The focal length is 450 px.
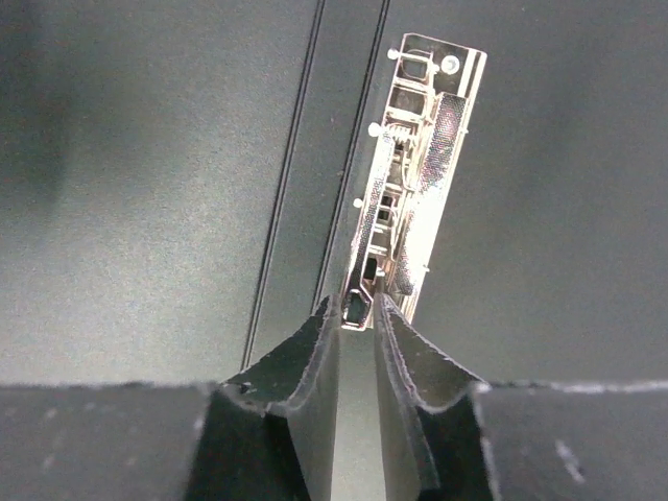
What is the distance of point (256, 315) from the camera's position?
0.166 metres

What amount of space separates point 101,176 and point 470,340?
5.63 inches

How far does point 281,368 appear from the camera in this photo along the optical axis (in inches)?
3.38

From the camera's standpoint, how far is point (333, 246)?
160mm

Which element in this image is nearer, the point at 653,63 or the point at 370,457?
the point at 653,63

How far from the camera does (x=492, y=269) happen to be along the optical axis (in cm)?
16.3

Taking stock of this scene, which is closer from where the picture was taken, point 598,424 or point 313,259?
point 598,424

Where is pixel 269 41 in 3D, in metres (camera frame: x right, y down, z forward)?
(-0.020, -0.067, 0.146)

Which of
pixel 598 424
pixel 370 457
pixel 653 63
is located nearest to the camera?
pixel 598 424

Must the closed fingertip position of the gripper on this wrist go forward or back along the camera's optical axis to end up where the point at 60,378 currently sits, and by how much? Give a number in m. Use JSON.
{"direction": "forward", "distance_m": 0.021}

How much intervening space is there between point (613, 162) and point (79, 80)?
18.2 cm

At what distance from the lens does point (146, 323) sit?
166mm

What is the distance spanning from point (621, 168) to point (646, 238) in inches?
1.14

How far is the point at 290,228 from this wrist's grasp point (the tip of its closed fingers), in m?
0.036

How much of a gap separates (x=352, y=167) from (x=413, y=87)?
0.033 m

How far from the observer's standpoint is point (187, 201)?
157 mm

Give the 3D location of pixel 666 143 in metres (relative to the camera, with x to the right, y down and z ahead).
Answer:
(0.119, -0.038, 0.153)

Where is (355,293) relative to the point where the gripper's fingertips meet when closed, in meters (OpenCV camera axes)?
(0.000, -0.002, 0.009)

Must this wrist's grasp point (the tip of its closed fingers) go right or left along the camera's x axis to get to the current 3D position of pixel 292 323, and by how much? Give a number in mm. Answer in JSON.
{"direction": "left", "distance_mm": 23}

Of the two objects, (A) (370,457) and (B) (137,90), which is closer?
(B) (137,90)

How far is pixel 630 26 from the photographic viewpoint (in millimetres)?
145

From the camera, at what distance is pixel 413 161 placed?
5.84 inches

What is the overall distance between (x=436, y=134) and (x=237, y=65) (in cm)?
6.8

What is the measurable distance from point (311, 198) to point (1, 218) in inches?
4.12

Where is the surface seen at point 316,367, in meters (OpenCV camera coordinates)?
(-0.003, 0.022, 0.086)

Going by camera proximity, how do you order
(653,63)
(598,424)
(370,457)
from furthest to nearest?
(370,457) > (653,63) > (598,424)

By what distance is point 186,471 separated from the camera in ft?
0.101
